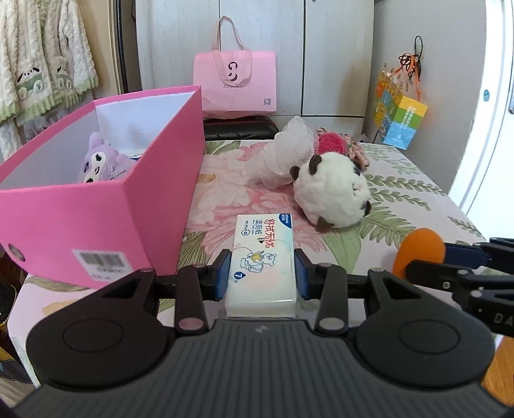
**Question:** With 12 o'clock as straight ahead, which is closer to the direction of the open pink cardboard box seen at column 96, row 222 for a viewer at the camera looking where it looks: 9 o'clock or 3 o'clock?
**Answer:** 9 o'clock

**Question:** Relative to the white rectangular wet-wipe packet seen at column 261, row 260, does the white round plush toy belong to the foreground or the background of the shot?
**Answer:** the background

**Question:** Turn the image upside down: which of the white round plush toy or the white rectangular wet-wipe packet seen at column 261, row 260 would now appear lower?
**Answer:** the white round plush toy

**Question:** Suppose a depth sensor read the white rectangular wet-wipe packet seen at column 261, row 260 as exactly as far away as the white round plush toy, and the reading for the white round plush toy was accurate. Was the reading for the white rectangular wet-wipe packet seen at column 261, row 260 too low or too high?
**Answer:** too high

